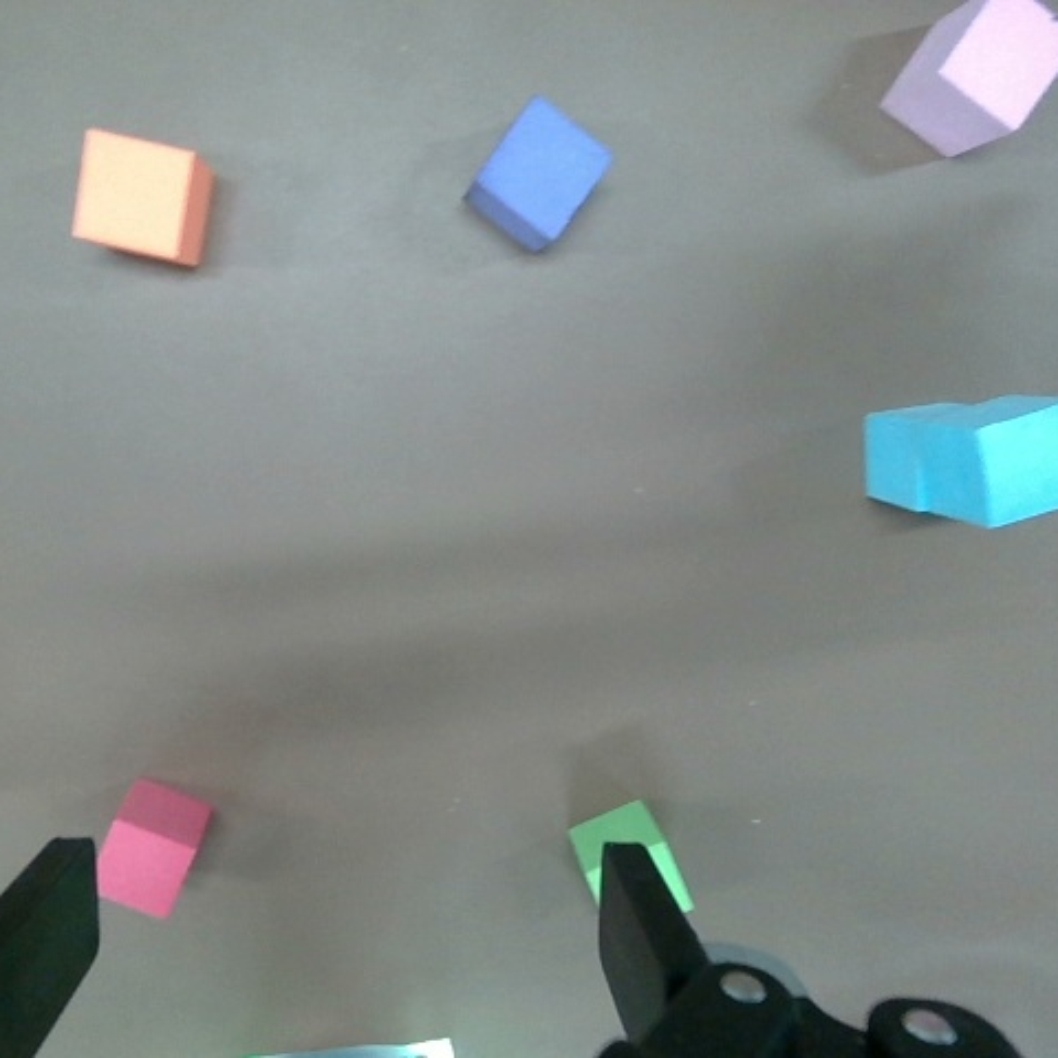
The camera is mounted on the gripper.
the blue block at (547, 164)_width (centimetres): 5.7
